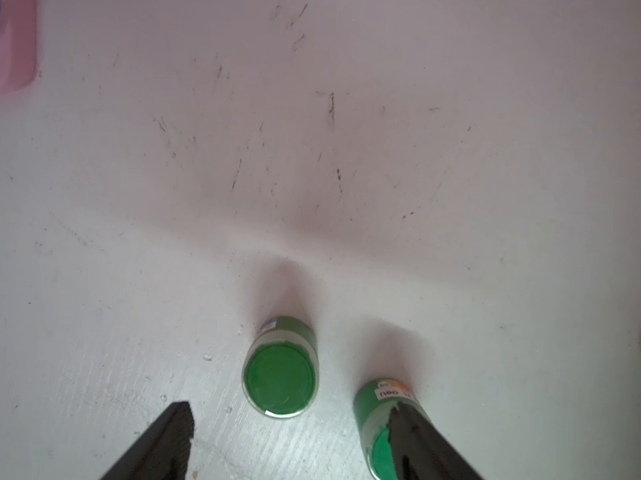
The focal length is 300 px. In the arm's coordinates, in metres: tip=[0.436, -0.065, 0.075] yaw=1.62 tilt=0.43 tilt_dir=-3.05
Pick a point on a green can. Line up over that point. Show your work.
Green can: at (282, 363)
Spot straight below the gripper: (290, 375)
Error right in the image ≈ -0.004 m
Error up in the image ≈ 0.005 m
Image right, in the arm's axes = (cos(yaw), sin(yaw)) = (cos(1.62), sin(1.62)) = (-0.049, 0.999)
Image up, in the arm's axes = (-sin(yaw), cos(yaw)) = (-0.999, -0.049)
Move = error right · image right + error up · image up = -0.004 · (-0.049, 0.999) + 0.005 · (-0.999, -0.049) = (-0.005, -0.004) m
New position = tip + move = (0.436, -0.065) + (-0.005, -0.004) = (0.431, -0.069) m
Length of the move = √((-0.005)² + (-0.004)²) = 0.006 m
Lined up to begin with (within 0.02 m)? 0.006 < 0.02, so yes
